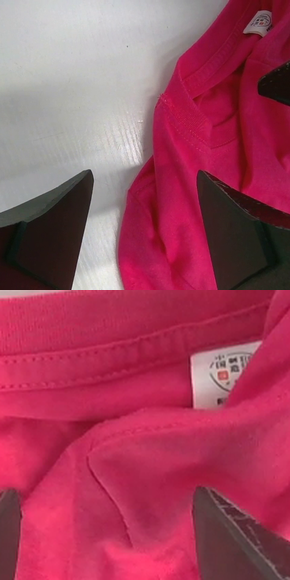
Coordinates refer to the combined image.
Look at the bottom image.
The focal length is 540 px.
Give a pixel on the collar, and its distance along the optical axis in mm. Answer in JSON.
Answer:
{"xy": [67, 344], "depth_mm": 162}

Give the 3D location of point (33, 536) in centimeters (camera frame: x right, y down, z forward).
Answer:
(-3.8, 3.5, 18.1)

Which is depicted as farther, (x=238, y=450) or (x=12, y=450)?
(x=12, y=450)

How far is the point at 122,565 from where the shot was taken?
0.180m

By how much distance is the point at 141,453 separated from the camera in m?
0.154

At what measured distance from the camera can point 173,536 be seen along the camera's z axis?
167 mm

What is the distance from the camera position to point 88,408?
0.553 ft

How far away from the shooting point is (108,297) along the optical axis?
15.9 cm

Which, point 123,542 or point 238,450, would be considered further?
point 123,542

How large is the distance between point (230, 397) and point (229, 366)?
13mm

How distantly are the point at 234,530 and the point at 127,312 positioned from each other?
0.078 meters

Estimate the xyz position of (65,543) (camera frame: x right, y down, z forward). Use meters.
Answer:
(-0.028, 0.037, 0.181)

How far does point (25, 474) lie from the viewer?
0.183 m

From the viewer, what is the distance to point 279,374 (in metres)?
0.147

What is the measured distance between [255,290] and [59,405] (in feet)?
0.226

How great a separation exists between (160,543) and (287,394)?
0.061m

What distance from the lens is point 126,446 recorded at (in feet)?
0.506

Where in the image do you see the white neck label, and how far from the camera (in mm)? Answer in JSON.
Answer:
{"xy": [223, 371], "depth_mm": 162}
